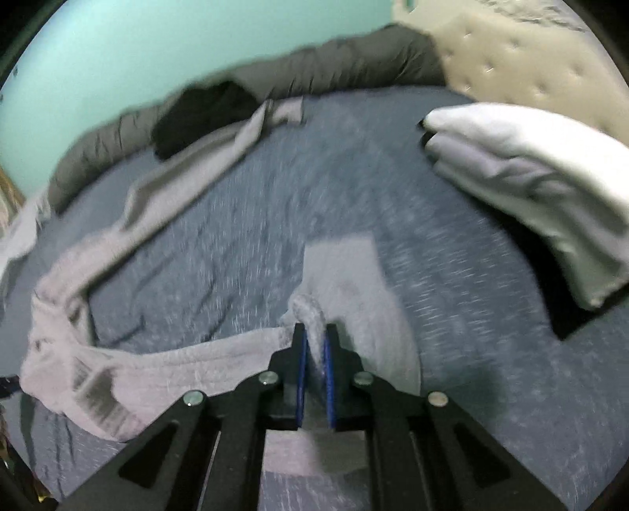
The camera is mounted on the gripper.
### Which one's further back, the spot at pixel 293,247 or the spot at pixel 169,371?
The spot at pixel 293,247 is deeper.

### How much distance separates the camera from the spot at pixel 170,242?
Estimated at 32.6 cm.

### How far does the spot at pixel 436,203 lie from the point of view of this shot?
About 28.0 cm.

### How far is it from the spot at pixel 169,371 over to the spot at pixel 293,247?
They're about 19.4 cm apart.

